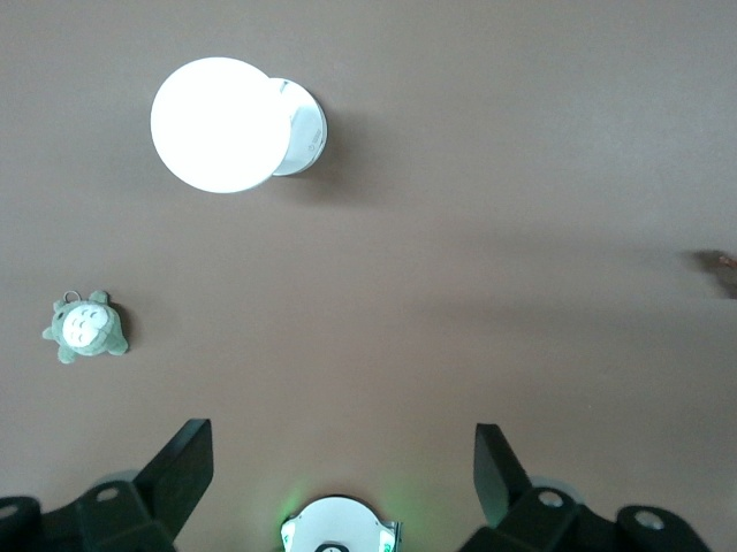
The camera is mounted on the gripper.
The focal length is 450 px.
Is distance camera to the green plush at pixel (86, 328) smaller than 28 cm? Answer: no
Checking: how far is the spot at (141, 520) from my camera right now, in centimetres? Answer: 9 cm or so.
Depth to the white lamp at pixel (236, 125), please. Answer in centimetres. Answer: 38 cm from the camera.
the camera and the spot at (516, 290) more than 150 cm apart? Answer: no
I'm checking: the spot at (576, 248) further than 100 cm from the camera? Answer: no
From where this photo was taken, how far away is the spot at (179, 197), in centimetres? Answer: That's 62 cm.
